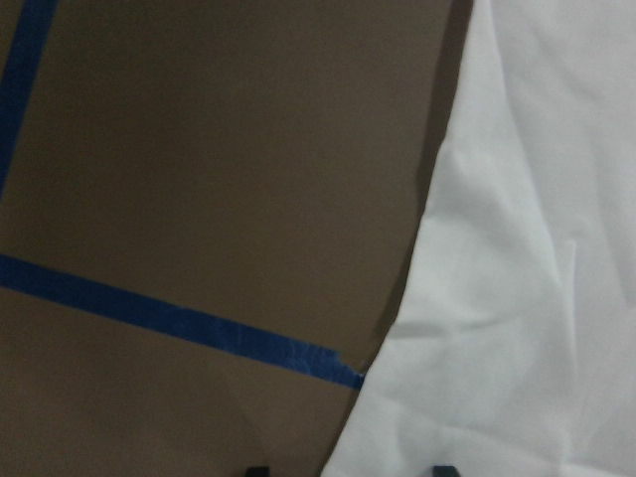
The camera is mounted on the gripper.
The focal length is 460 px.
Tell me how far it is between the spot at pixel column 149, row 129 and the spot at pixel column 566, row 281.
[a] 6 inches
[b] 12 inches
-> [a] 6 inches
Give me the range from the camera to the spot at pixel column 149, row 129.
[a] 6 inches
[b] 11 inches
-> [a] 6 inches
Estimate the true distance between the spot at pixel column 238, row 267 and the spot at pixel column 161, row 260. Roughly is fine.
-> 1 inch
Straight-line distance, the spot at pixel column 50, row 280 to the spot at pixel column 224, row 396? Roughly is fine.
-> 3 inches
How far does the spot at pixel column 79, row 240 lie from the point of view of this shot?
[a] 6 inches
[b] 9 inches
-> [a] 6 inches
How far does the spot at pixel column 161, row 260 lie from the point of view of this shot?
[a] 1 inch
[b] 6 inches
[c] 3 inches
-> [b] 6 inches
